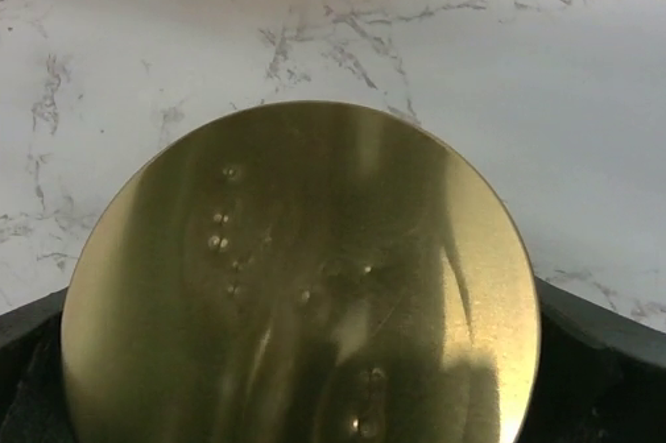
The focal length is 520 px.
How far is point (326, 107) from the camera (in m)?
0.098
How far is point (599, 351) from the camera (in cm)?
7.9
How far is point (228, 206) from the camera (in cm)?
9.3
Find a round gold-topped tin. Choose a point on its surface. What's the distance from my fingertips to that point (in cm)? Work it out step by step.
Where the fingertips would meet: at (308, 261), depth: about 14.9 cm
Round gold-topped tin: at (300, 313), depth: about 8.4 cm
Forward = object depth - fingertip depth = 8.4 - 14.9 = -6.5 cm
Right of the fingertips: about -0.1 cm
Down from the fingertips: about 0.0 cm
Total distance = sqrt(forward^2 + right^2 + down^2) = sqrt((-6.5)^2 + (-0.1)^2 + 0.0^2) = 6.5 cm
